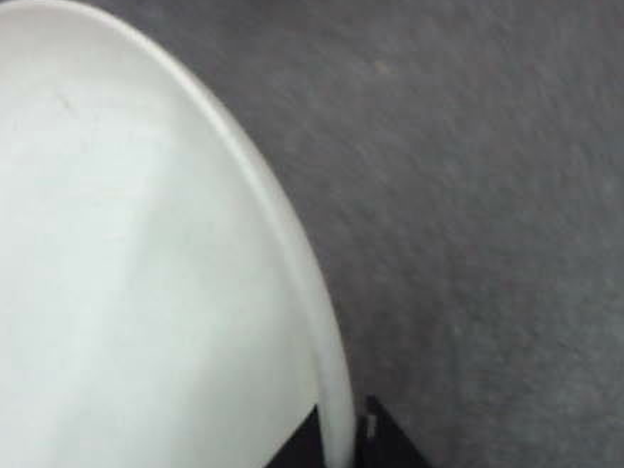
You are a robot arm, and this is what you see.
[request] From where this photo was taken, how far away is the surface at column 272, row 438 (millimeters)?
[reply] 132 mm, roughly.
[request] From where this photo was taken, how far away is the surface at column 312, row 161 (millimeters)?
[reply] 205 mm, roughly.
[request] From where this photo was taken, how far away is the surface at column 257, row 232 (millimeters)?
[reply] 132 mm, roughly.
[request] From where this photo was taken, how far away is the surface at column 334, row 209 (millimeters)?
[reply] 199 mm, roughly.
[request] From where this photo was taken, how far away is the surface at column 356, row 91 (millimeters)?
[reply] 203 mm, roughly.
